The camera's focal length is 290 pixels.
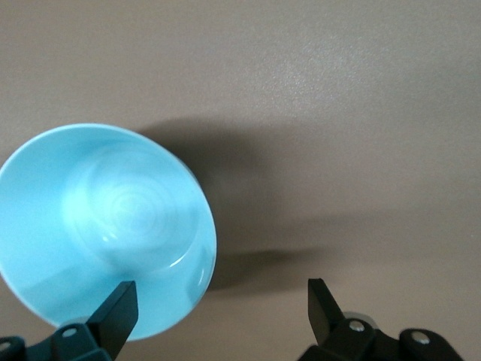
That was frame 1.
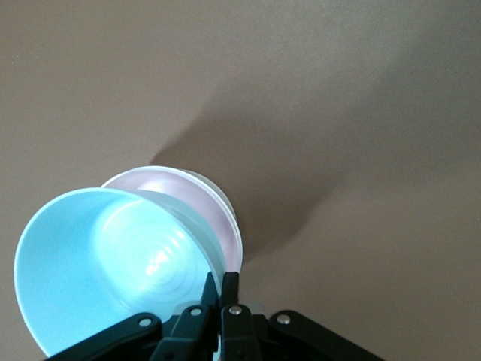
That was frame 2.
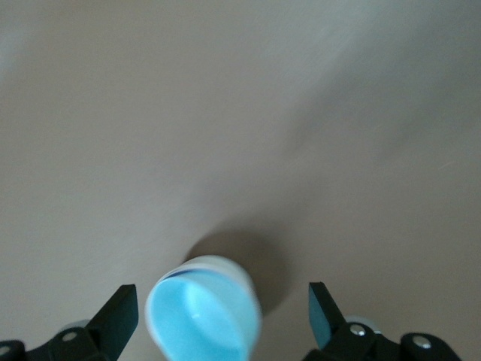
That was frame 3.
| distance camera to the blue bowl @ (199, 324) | 308 millimeters. |
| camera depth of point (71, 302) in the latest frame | 375 millimeters. |
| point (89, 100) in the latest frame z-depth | 313 millimeters. |
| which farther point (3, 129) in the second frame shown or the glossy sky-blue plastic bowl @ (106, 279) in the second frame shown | Point (3, 129) in the second frame shown. |
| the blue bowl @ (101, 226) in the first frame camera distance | 196 millimeters. |
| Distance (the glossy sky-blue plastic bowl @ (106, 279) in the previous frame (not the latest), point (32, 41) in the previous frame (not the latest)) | 196 millimeters. |
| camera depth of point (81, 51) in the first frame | 172 millimeters. |
